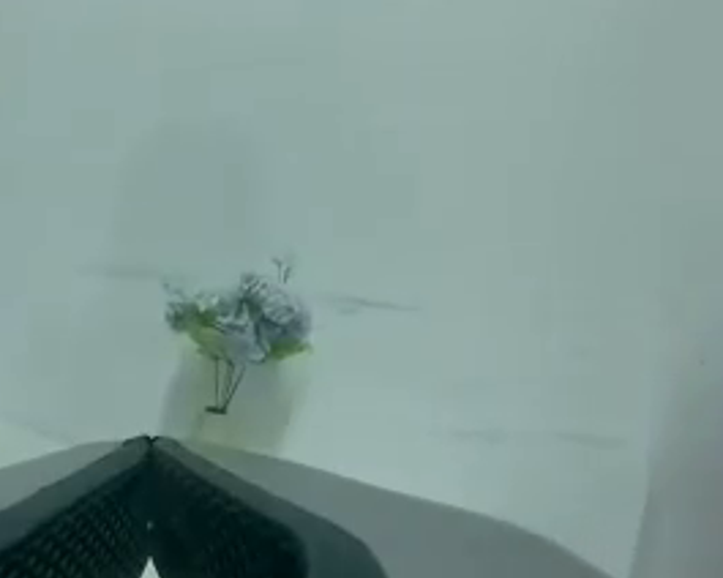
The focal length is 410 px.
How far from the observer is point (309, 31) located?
1.913ft

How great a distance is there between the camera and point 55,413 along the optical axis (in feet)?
1.62

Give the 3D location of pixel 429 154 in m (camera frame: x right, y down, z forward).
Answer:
(0.102, -0.183, 0.597)

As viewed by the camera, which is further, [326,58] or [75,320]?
[326,58]

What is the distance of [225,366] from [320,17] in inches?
21.36

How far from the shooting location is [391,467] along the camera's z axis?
1.854 ft

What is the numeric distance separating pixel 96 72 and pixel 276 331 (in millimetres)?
543

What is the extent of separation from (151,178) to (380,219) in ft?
1.10

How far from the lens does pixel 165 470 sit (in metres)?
0.09

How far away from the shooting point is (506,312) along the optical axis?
600 mm

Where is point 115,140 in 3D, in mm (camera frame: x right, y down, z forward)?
(-362, -234, 529)

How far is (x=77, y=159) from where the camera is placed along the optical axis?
20.42 inches

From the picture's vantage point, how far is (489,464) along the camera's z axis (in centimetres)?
58.5

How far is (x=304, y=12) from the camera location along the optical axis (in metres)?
0.58

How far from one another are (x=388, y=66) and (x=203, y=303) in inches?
17.56

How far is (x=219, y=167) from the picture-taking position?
553mm

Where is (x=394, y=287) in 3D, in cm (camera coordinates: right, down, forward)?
(4.3, -0.2, 58.0)

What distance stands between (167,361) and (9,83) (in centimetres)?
61.0

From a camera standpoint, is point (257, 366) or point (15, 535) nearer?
point (15, 535)

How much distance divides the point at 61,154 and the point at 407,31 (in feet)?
1.95
